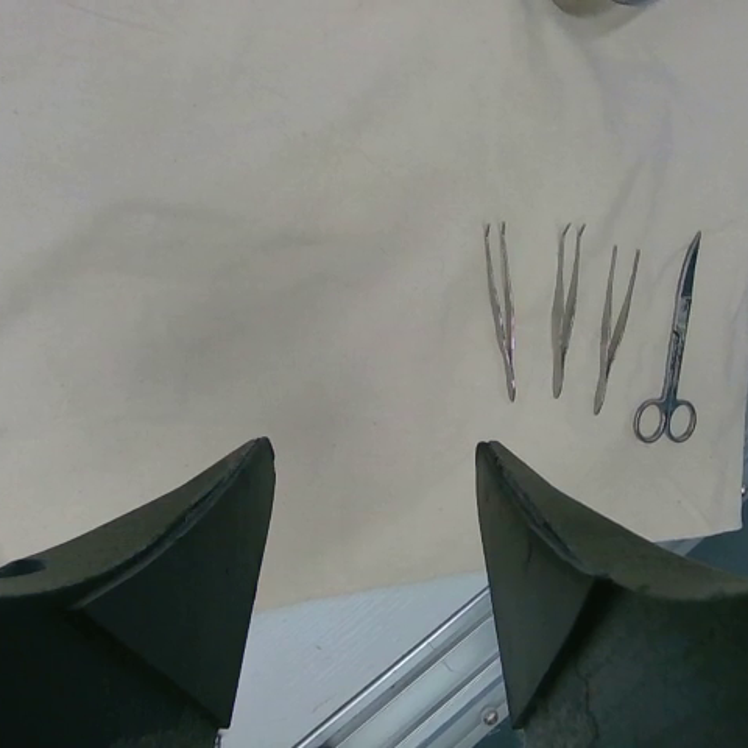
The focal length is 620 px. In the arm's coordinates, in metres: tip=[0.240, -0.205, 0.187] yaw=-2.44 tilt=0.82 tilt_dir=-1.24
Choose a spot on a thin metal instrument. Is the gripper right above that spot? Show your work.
Thin metal instrument: at (502, 312)
Where the gripper would land: (268, 371)
Offset right in the picture ~ 0.131 m
Offset up in the picture ~ 0.029 m
Picture right, in the arm's axes = (cos(yaw), sin(yaw)) = (cos(-2.44), sin(-2.44)) = (-0.764, -0.645)
Picture up, in the arm's axes = (-sin(yaw), cos(yaw)) = (0.645, -0.764)
Move = offset right * picture right + offset up * picture up = 0.131 * (-0.764, -0.645) + 0.029 * (0.645, -0.764) = (-0.081, -0.107) m
New position = tip + move = (0.240, -0.205) + (-0.081, -0.107) = (0.159, -0.312) m
Length of the move = sqrt((-0.081)**2 + (-0.107)**2) = 0.134 m
Lined up (within 0.02 m)? 0.134 >= 0.02, so no
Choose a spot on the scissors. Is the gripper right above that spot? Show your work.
Scissors: at (669, 404)
Where the gripper would land: (268, 371)
Offset right in the picture ~ 0.260 m
Offset up in the picture ~ -0.030 m
Picture right, in the arm's axes = (cos(yaw), sin(yaw)) = (cos(-2.44), sin(-2.44)) = (-0.764, -0.645)
Picture up, in the arm's axes = (-sin(yaw), cos(yaw)) = (0.645, -0.764)
Move = offset right * picture right + offset up * picture up = 0.260 * (-0.764, -0.645) + (-0.030) * (0.645, -0.764) = (-0.218, -0.145) m
New position = tip + move = (0.240, -0.205) + (-0.218, -0.145) = (0.022, -0.350) m
Length of the move = sqrt((-0.218)**2 + (-0.145)**2) = 0.262 m
Lined up (within 0.02 m)? 0.262 >= 0.02, so no
